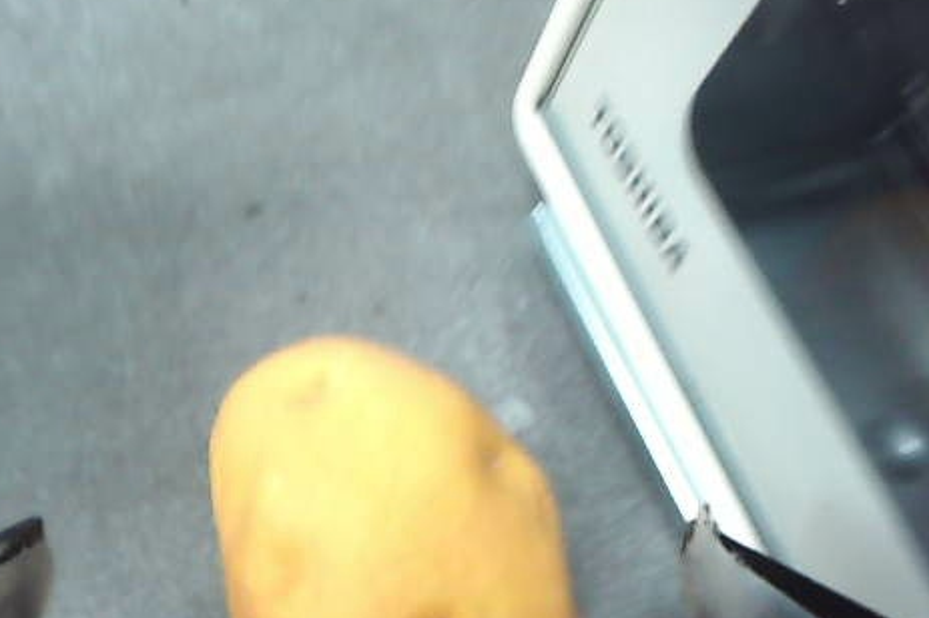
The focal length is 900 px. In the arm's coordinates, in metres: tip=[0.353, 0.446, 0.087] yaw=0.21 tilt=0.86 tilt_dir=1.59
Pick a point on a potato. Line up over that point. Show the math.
Potato: at (396, 574)
Spot straight below the gripper: (359, 553)
Gap right in the picture ≈ 0.006 m
Gap up in the picture ≈ -0.003 m
Picture right, in the arm's axes = (cos(yaw), sin(yaw)) = (cos(0.21), sin(0.21)) = (0.978, 0.208)
Picture up, in the arm's axes = (-sin(yaw), cos(yaw)) = (-0.208, 0.978)
Move = gap right × picture right + gap up × picture up = 0.006 × (0.978, 0.208) + (-0.003) × (-0.208, 0.978) = (0.006, -0.002) m
New position = tip + move = (0.353, 0.446) + (0.006, -0.002) = (0.359, 0.444) m
Length of the move = √(0.006² + (-0.002)²) = 0.006 m
Lined up before moving (within 0.02 m)? 0.006 < 0.02, so yes
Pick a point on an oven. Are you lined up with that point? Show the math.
Oven: at (657, 151)
Spot straight below the gripper: (359, 553)
Gap right in the picture ≈ 0.055 m
Gap up in the picture ≈ 0.078 m
Picture right, in the arm's axes = (cos(yaw), sin(yaw)) = (cos(0.21), sin(0.21)) = (0.978, 0.208)
Picture up, in the arm's axes = (-sin(yaw), cos(yaw)) = (-0.208, 0.978)
Move = gap right × picture right + gap up × picture up = 0.055 × (0.978, 0.208) + 0.078 × (-0.208, 0.978) = (0.038, 0.088) m
New position = tip + move = (0.353, 0.446) + (0.038, 0.088) = (0.391, 0.534) m
Length of the move = √(0.038² + 0.088²) = 0.096 m
Lined up (within 0.02 m)? 0.096 ≥ 0.02, so no
